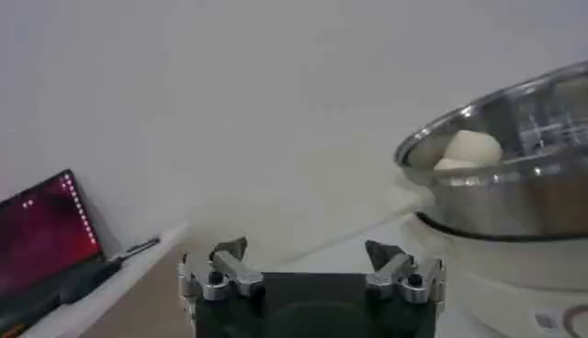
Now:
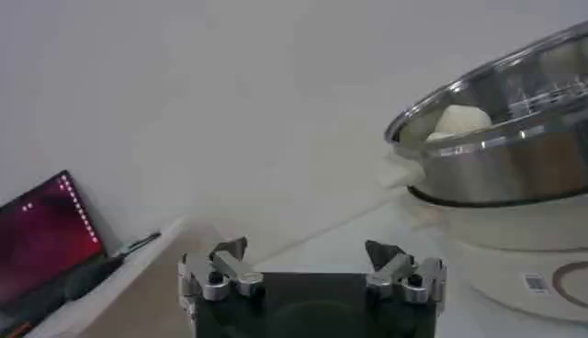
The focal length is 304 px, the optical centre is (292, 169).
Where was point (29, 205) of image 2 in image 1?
[30, 202]
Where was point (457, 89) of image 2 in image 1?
[467, 114]
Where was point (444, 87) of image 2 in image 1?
[455, 111]
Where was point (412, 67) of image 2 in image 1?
[421, 87]
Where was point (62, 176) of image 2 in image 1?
[65, 175]
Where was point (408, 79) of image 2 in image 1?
[417, 99]
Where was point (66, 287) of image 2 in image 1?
[62, 290]
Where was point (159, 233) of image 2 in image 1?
[158, 239]
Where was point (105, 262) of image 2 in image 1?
[101, 266]
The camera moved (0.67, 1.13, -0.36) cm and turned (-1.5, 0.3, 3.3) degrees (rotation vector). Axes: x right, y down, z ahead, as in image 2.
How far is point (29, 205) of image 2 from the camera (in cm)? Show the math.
In image 1: (30, 202)
Lens distortion: small
With the camera's turn undone = (30, 202) rotated by (1.5, -0.3, -3.3) degrees = (30, 209)
Disparity in y = 209 - 205 = 4 px, too small to triangulate
Depth ≈ 84.2 cm
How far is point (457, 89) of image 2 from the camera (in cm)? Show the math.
In image 1: (467, 114)
Lens distortion: small
With the camera's turn undone = (467, 114) rotated by (1.5, -0.3, -3.3) degrees = (462, 96)
Disparity in y = 96 - 89 = 7 px, too small to triangulate
Depth ≈ 45.7 cm
